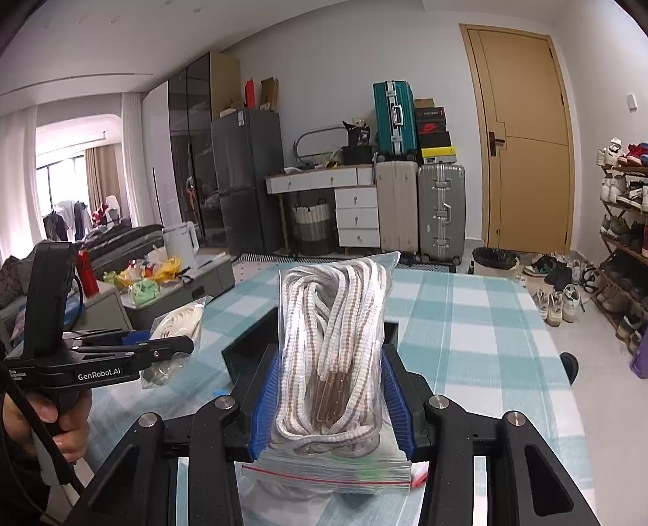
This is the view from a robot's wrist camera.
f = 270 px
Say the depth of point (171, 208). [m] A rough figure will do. about 2.9 metres
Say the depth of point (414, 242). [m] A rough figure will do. about 1.9 metres
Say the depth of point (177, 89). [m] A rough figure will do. about 2.3 metres
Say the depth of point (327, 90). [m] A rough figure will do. about 2.2 metres
